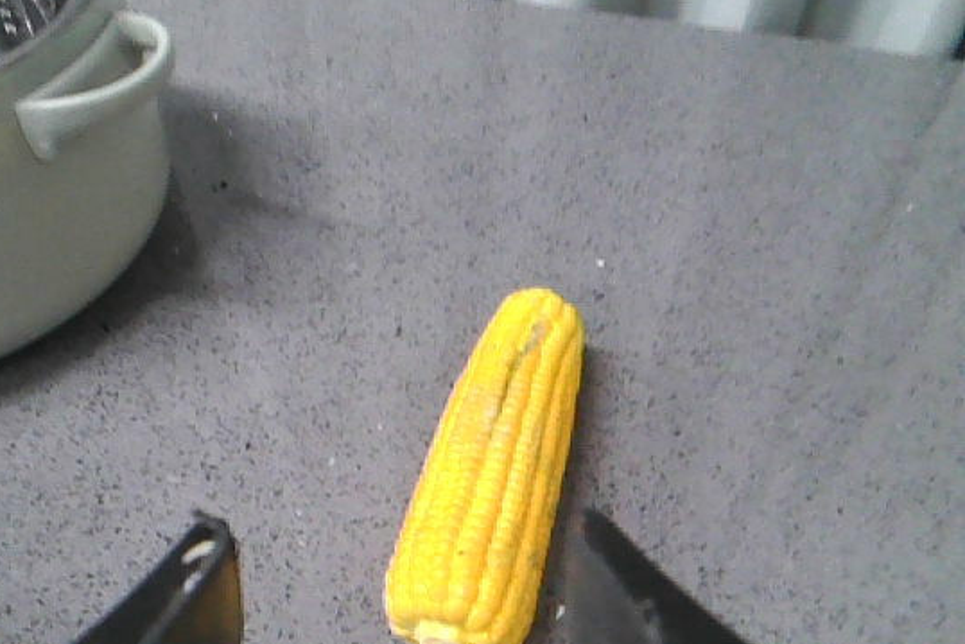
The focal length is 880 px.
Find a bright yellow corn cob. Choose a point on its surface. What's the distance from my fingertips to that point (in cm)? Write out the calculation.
Where the fingertips would meet: at (403, 575), depth ≈ 11.7 cm
Bright yellow corn cob: at (465, 574), depth ≈ 26.6 cm
Forward = object depth - fingertip depth = 26.6 - 11.7 = 14.9 cm
Right of the fingertips ≈ 2.0 cm
Down from the fingertips ≈ 4.0 cm
Distance = √(forward² + right² + down²) = √(14.9² + 2.0² + 4.0²) = 15.6 cm
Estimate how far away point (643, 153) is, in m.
0.485
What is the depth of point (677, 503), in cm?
33.6
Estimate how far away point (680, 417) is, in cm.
36.3
